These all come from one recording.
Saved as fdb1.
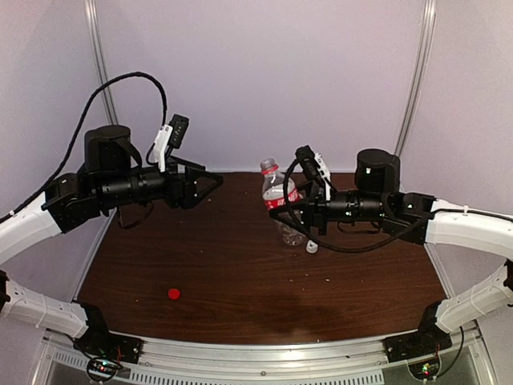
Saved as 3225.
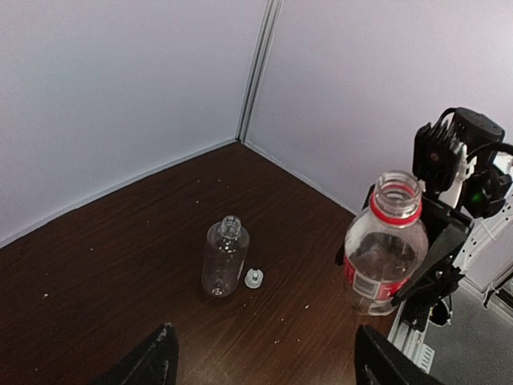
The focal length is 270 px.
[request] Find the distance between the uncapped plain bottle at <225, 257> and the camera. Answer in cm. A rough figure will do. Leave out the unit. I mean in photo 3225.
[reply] 40
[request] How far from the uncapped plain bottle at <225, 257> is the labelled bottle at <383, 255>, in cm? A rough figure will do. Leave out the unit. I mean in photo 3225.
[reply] 28
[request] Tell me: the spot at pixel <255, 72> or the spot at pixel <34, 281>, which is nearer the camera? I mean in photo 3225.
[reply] spot at pixel <34, 281>
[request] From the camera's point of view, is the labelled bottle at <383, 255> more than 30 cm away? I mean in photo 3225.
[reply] no
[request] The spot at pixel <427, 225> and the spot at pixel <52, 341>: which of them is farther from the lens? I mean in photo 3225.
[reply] spot at pixel <52, 341>
